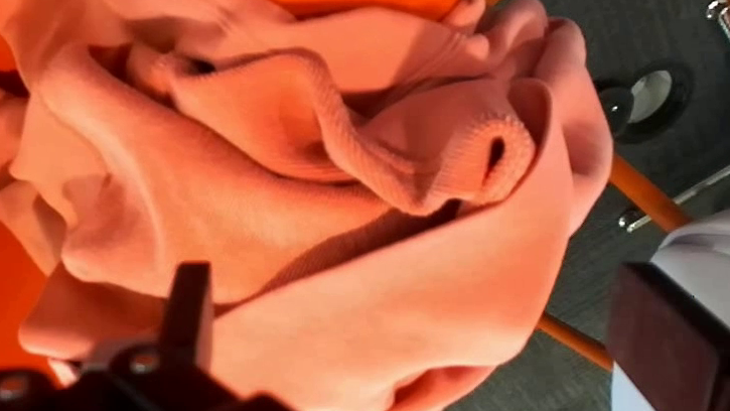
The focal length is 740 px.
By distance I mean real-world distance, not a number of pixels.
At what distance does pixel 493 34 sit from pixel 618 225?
161.9 centimetres

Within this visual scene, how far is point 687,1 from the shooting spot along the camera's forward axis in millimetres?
1439

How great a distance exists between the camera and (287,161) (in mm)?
274

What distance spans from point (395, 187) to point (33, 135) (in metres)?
0.188

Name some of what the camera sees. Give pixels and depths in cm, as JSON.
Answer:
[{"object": "peach sweatshirt", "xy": [245, 214], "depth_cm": 27.5}]

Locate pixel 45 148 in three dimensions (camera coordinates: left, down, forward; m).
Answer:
(0.155, -0.028, 0.342)

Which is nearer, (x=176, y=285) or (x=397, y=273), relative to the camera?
(x=176, y=285)

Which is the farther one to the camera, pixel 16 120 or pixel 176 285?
pixel 16 120

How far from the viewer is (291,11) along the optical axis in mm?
280

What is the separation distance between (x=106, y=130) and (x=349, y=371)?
0.139 m

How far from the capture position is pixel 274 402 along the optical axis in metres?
0.098

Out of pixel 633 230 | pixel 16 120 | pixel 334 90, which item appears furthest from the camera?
pixel 633 230

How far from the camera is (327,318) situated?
281 millimetres

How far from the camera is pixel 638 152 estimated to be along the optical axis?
65.32 inches

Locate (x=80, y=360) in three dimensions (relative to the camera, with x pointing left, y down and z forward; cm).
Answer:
(13.5, 7.3, 33.6)

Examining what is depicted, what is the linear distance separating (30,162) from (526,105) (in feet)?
0.783

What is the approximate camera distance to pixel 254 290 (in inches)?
11.24

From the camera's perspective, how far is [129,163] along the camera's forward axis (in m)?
0.289
